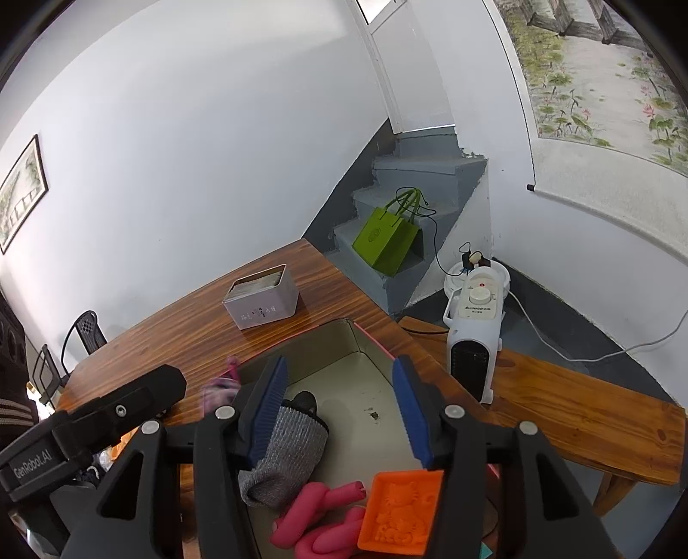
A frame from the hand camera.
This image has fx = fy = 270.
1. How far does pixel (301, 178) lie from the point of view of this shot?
Depth: 1.686 m.
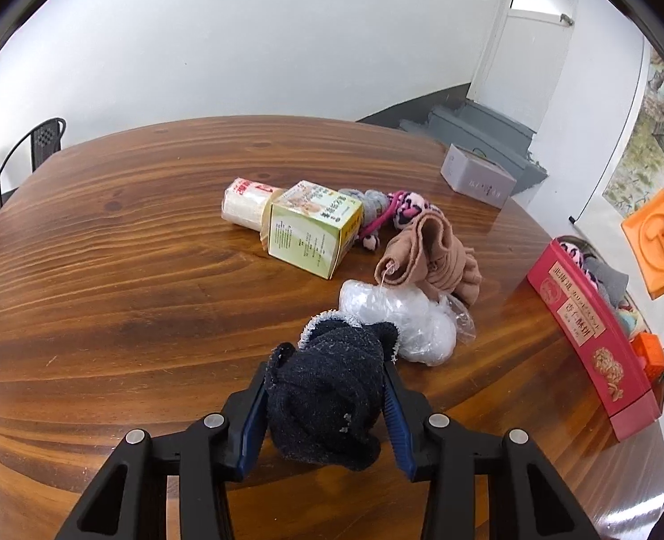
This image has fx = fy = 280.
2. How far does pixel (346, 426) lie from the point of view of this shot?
Depth: 0.082 m.
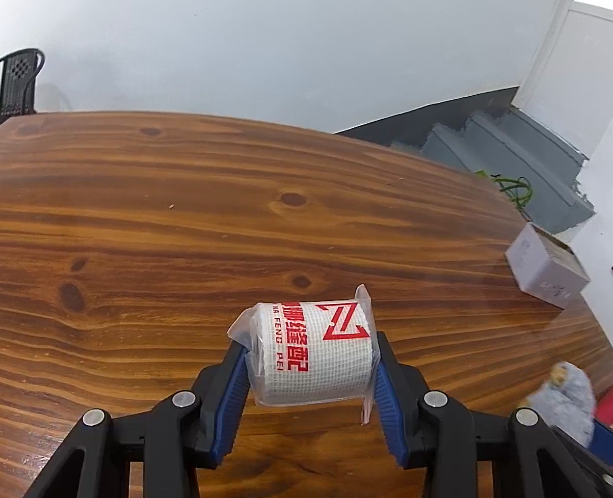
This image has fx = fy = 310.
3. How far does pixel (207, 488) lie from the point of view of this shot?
Depth: 0.117 m.
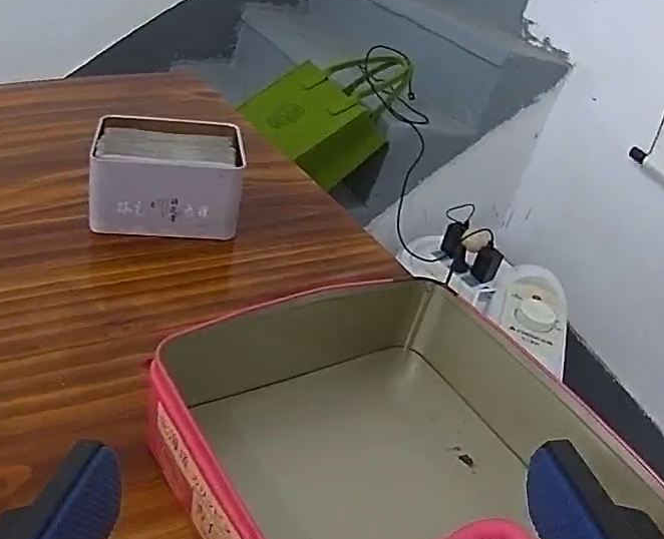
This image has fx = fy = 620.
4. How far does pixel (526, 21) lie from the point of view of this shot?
Depth: 1.420 m.
